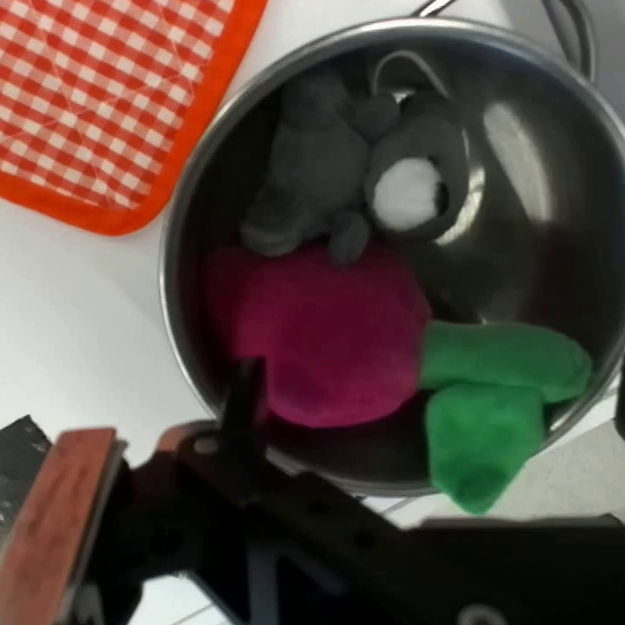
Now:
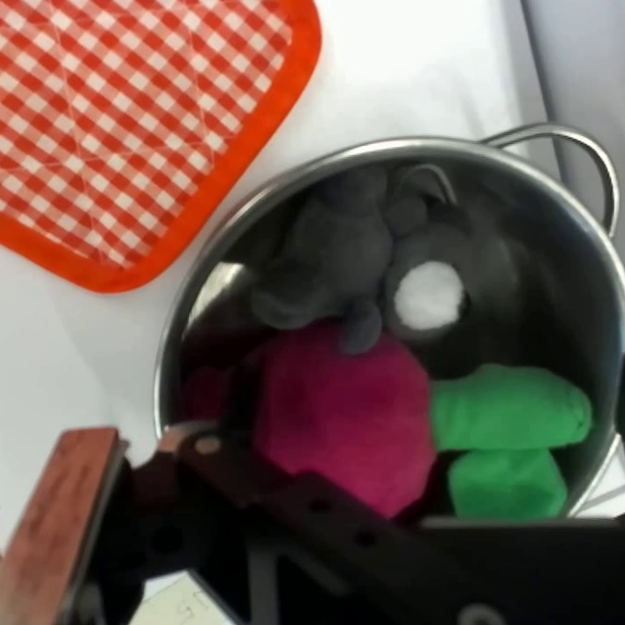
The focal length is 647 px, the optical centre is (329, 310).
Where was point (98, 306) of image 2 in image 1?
[114, 248]
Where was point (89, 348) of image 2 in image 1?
[115, 287]
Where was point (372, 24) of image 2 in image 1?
out of view
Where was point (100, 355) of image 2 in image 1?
[125, 292]
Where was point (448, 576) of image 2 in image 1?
on the gripper
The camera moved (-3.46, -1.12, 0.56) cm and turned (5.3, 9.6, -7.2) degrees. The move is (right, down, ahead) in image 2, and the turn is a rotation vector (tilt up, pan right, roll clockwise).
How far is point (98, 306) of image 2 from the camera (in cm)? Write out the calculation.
Same point in image 1: (114, 248)
Lens distortion: small
Without the rotation = (114, 248) rotated by (-5.3, -9.6, 7.2) degrees = (-6, 270)
Disparity in x = -6 - 98 = -104 px
Pixels from centre = -6 - 329 = -335 px
Depth = (focal length × move right - pixels from centre × move ahead) / disparity = (647 × (-3.46) - (-335) × 0.56) / (-104) = (-2238.62 - (-187.6)) / (-104) = -2051.02 / (-104) = 19.7 cm
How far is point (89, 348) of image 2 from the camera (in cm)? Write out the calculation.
Same point in image 1: (115, 287)
Lens distortion: small
Without the rotation = (115, 287) rotated by (-5.3, -9.6, 7.2) degrees = (-12, 312)
Disparity in x = -12 - 89 = -101 px
Pixels from centre = -12 - 329 = -341 px
Depth = (focal length × move right - pixels from centre × move ahead) / disparity = (647 × (-3.46) - (-341) × 0.56) / (-101) = (-2238.62 - (-190.96)) / (-101) = -2047.66 / (-101) = 20.3 cm
